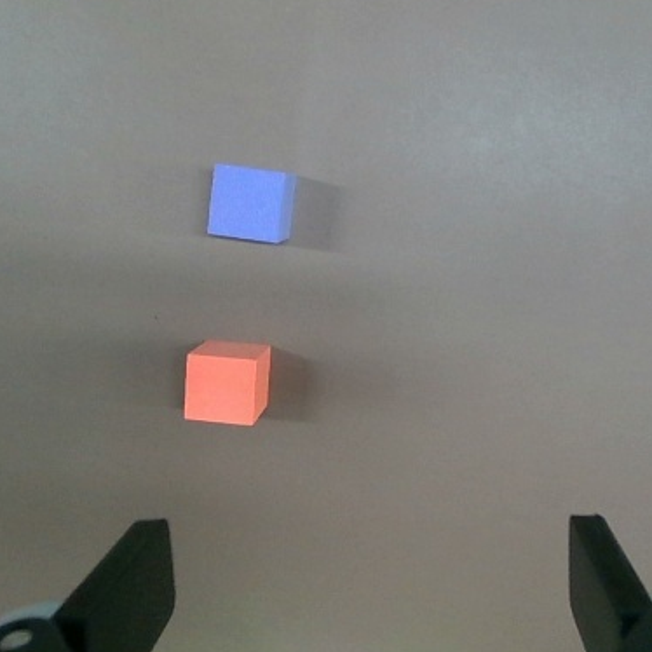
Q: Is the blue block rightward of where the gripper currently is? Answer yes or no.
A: no
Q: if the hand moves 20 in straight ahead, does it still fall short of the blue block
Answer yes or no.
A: no
